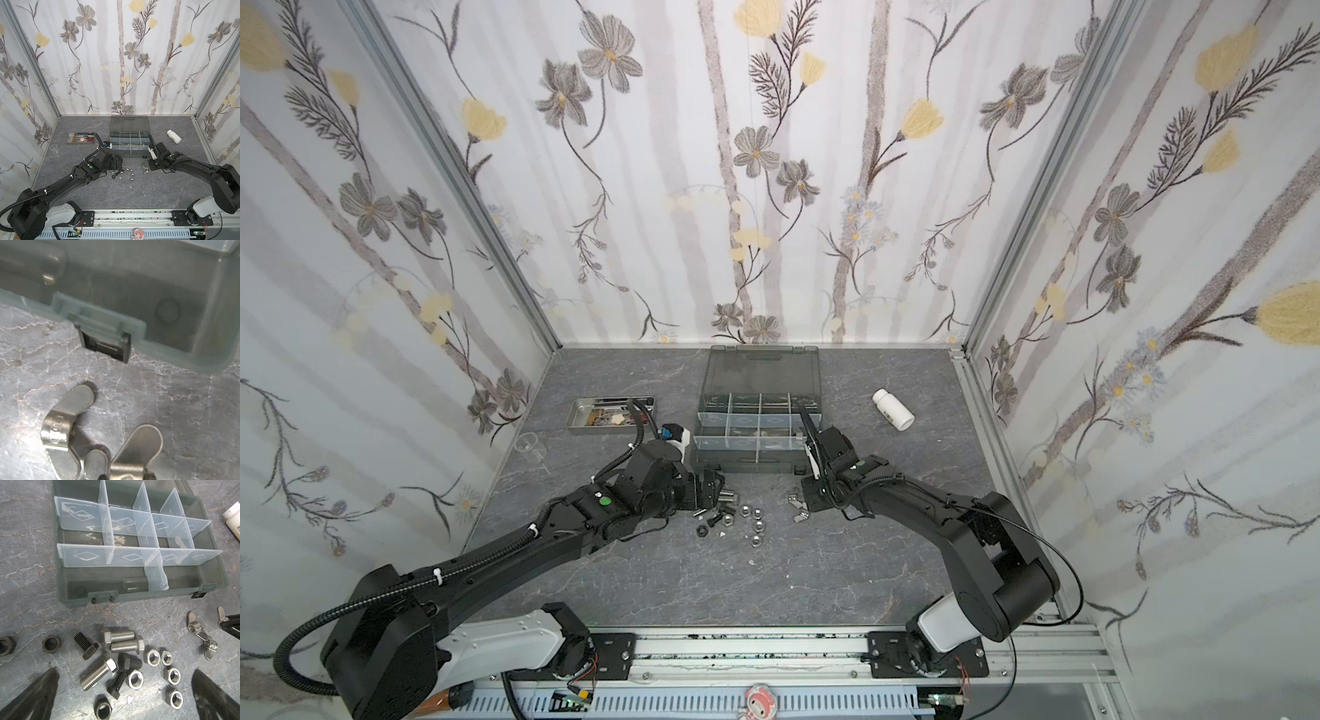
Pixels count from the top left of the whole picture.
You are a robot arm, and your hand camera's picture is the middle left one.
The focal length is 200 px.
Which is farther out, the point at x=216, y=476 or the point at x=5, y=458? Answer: the point at x=5, y=458
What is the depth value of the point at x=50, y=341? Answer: 13.5 centimeters
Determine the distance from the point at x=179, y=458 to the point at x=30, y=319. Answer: 12.9 centimeters
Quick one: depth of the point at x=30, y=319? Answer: 13.7 centimeters
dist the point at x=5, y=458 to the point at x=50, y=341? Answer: 8.4 centimeters
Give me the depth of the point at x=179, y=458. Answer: 12.0 centimeters
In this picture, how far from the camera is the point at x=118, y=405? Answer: 12.7 centimeters
